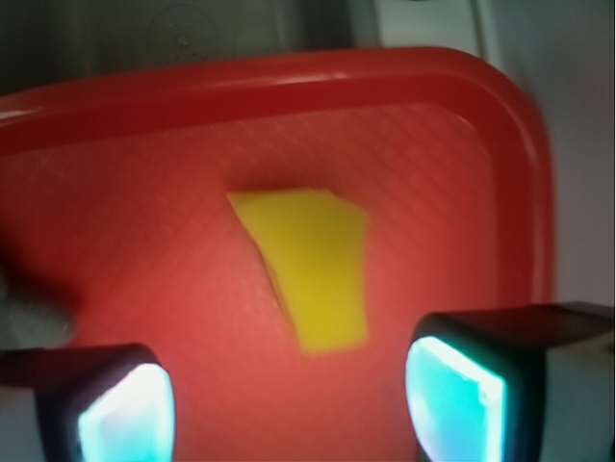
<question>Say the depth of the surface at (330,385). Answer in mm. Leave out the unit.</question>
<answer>143</answer>
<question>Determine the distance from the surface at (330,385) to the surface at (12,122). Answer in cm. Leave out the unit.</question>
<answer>16</answer>
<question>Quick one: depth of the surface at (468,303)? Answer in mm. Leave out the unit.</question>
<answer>147</answer>
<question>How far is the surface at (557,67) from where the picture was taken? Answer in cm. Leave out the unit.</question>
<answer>13</answer>
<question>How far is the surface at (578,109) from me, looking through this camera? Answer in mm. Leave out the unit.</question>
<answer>137</answer>
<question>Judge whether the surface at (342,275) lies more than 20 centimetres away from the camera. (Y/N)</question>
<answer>N</answer>
